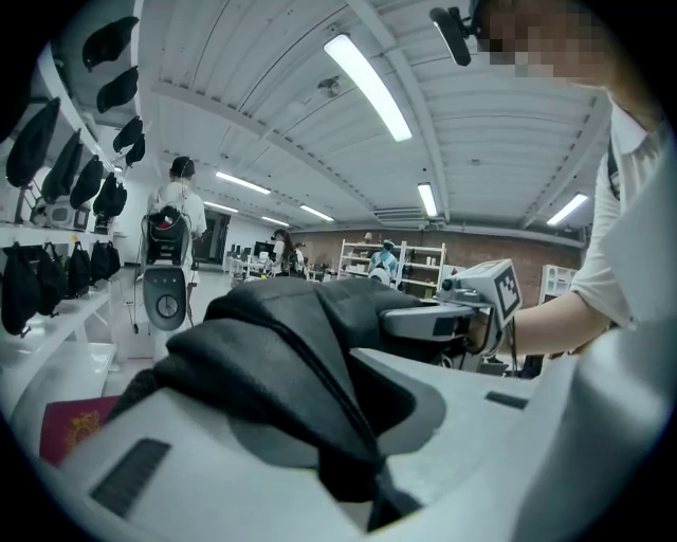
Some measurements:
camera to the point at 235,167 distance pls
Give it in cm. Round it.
279 cm

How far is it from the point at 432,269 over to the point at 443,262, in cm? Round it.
35 cm

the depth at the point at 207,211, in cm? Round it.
411 cm

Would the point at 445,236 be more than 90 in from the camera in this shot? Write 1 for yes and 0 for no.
1

